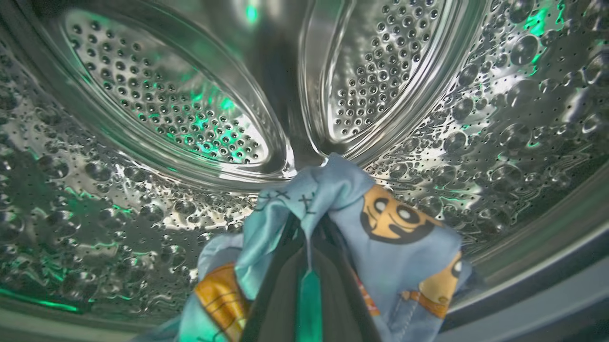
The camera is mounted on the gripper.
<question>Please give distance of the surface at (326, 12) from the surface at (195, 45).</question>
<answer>0.153 meters.</answer>
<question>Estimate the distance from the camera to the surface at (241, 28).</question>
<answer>0.253 meters.</answer>
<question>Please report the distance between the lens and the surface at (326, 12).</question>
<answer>0.255 meters.</answer>
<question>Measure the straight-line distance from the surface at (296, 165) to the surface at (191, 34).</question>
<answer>0.222 meters.</answer>
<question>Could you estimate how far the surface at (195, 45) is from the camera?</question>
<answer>0.263 meters.</answer>
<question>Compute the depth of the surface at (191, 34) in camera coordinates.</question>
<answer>0.255 meters.</answer>
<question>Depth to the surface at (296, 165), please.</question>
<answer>0.376 meters.</answer>
